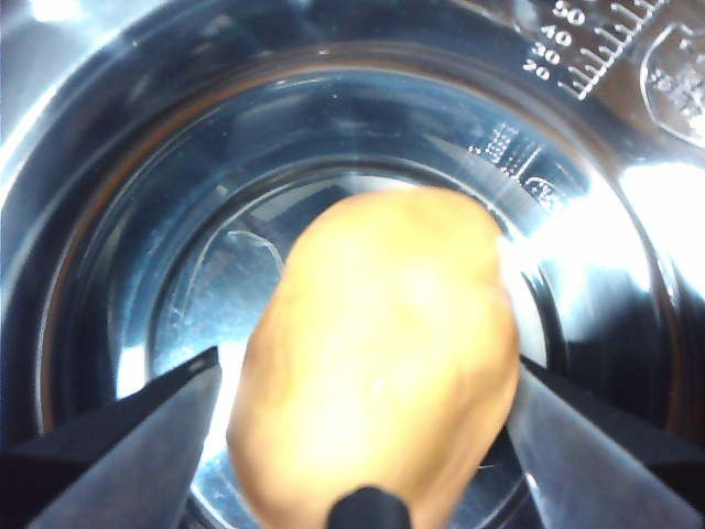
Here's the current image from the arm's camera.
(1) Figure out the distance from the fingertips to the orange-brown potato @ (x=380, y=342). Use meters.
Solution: 0.041 meters.
